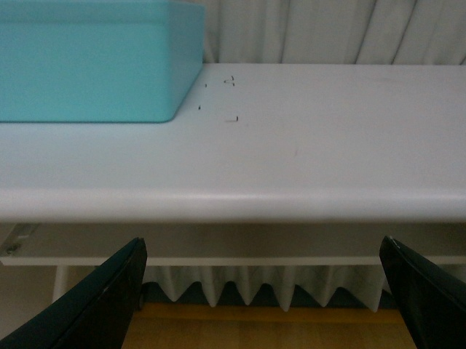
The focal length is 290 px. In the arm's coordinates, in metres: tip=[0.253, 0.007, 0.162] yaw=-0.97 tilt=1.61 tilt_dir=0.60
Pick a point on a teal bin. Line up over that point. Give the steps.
Teal bin: pixel (104, 51)
Going straight down, the gripper lands at: (249, 342)
Offset right in the image ≈ -0.134 m
Offset up in the image ≈ 0.224 m
Image right, in the arm's axes = (cos(yaw), sin(yaw)) = (cos(-0.97), sin(-0.97)) = (0.565, -0.825)
Image up, in the arm's axes = (-sin(yaw), cos(yaw)) = (0.825, 0.565)
Move = offset right × image right + offset up × image up = -0.134 × (0.565, -0.825) + 0.224 × (0.825, 0.565) = (0.109, 0.237) m
Goal = tip + move = (0.253, 0.007) + (0.109, 0.237) = (0.362, 0.244) m
Distance to move = √(0.109² + 0.237²) = 0.261 m
Lined up to begin with (within 0.02 m)? 0.261 ≥ 0.02, so no
